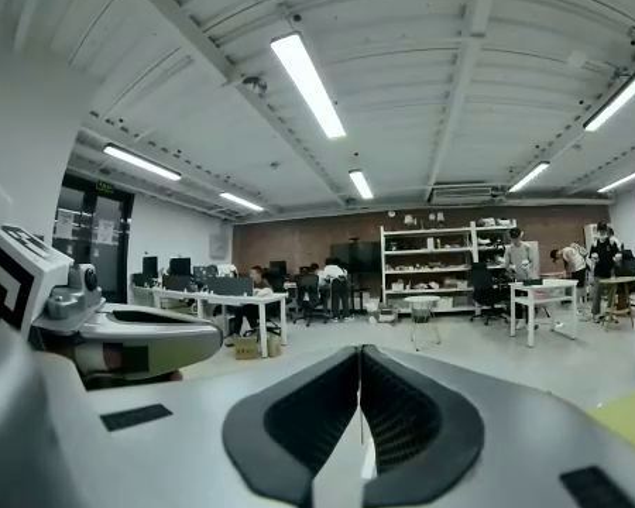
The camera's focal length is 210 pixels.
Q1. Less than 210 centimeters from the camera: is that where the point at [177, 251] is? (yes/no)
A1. no

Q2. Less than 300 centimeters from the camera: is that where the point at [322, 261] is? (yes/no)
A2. no

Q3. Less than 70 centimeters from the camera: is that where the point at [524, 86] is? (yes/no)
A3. no

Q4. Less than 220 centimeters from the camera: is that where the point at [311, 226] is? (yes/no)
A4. no

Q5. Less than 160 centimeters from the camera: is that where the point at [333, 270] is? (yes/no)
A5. no

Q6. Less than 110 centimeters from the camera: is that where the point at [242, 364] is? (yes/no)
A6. no

